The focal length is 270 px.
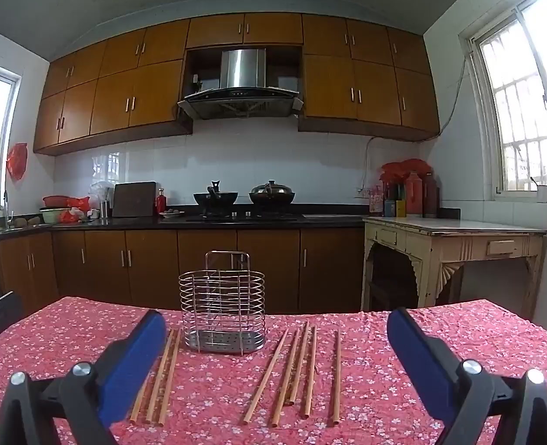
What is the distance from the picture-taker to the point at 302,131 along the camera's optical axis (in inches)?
79.60

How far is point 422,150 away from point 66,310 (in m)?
2.50

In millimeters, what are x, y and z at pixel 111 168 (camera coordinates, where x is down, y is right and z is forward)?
(-498, -1432, 2027)

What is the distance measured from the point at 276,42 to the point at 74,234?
197.8 cm

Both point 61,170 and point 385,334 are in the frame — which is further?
point 61,170

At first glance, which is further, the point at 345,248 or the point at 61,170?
the point at 61,170

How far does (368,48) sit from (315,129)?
0.81 m

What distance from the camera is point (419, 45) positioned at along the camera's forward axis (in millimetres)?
1645

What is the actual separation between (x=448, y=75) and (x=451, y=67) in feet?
0.25

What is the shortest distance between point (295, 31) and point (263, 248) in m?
1.61

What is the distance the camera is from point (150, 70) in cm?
162.7

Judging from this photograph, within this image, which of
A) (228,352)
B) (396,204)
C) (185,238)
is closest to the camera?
(228,352)

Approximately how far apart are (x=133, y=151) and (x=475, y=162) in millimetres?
2597

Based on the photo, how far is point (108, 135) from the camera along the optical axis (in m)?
1.73

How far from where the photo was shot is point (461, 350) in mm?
345

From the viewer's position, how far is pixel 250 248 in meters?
1.53

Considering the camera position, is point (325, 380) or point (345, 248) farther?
point (345, 248)

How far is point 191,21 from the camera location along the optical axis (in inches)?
63.08

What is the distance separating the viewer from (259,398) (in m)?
0.28

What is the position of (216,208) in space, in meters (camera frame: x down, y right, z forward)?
(-0.092, -0.372, 1.731)

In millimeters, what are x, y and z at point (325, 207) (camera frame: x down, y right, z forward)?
(-119, 404, 2063)

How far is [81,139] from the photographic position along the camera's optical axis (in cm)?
167.2

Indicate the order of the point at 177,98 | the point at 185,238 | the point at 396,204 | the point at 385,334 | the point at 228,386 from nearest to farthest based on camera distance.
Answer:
the point at 228,386, the point at 385,334, the point at 185,238, the point at 177,98, the point at 396,204
